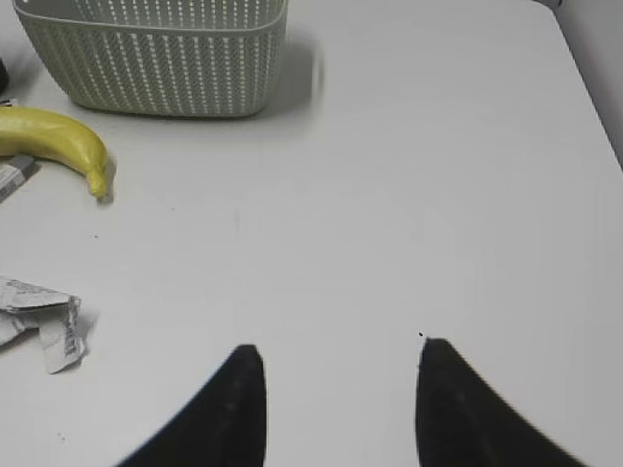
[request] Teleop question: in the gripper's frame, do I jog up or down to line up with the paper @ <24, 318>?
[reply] It's down.
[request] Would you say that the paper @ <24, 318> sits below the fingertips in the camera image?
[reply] No.
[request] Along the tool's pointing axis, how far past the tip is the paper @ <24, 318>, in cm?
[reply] Approx. 23.0 cm.
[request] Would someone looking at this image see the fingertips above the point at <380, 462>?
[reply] Yes.
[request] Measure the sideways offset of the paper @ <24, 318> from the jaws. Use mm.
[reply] For the paper @ <24, 318>: 196 mm left.
